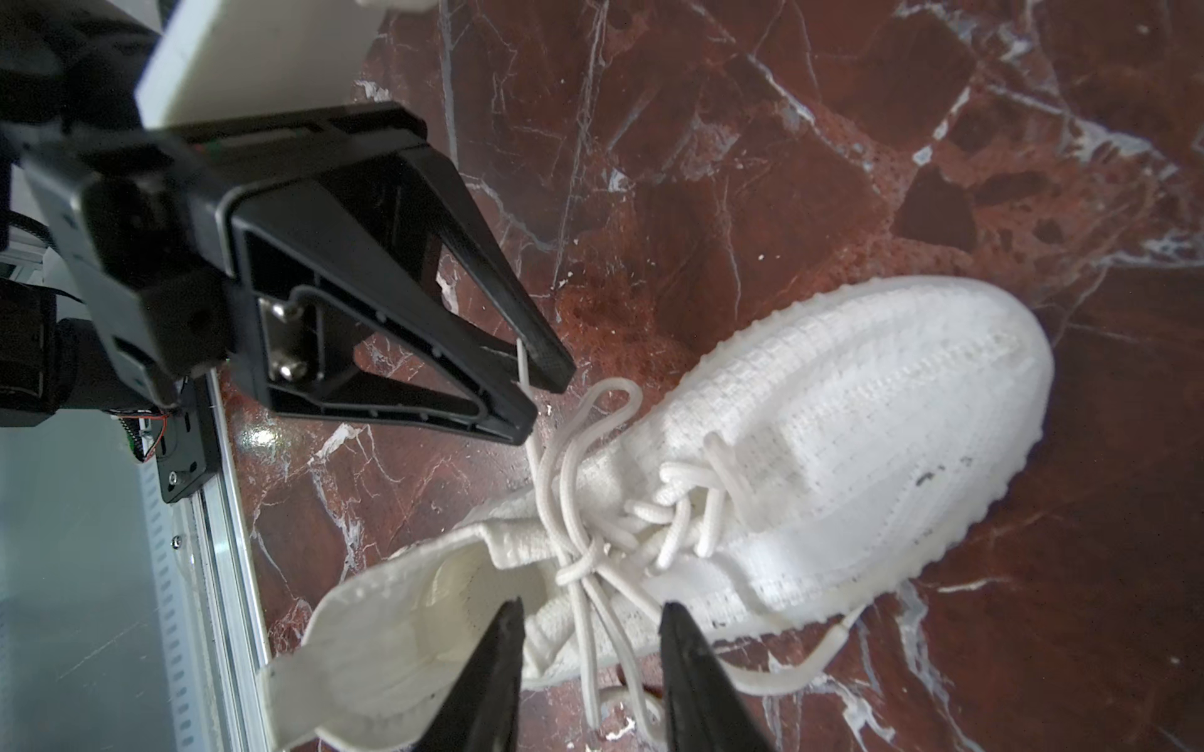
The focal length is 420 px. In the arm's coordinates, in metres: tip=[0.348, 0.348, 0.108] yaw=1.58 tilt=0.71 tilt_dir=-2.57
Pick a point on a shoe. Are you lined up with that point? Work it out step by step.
Shoe: at (821, 458)
Spot straight below the gripper: (634, 570)
Gap right in the image ~ 0.054 m
Gap up in the image ~ 0.031 m
Image right, in the arm's axes = (cos(yaw), sin(yaw)) = (cos(1.58), sin(1.58)) = (-0.009, 1.000)
Image up, in the arm's axes = (-sin(yaw), cos(yaw)) = (-1.000, -0.009)
Move = gap right * image right + gap up * image up = 0.054 * (-0.009, 1.000) + 0.031 * (-1.000, -0.009) = (-0.031, 0.054) m
Target = tip + move = (0.348, 0.348) + (-0.031, 0.054) = (0.317, 0.402) m
Length of the move = sqrt((-0.031)**2 + 0.054**2) = 0.062 m
Lined up (within 0.02 m)? 0.062 >= 0.02, so no
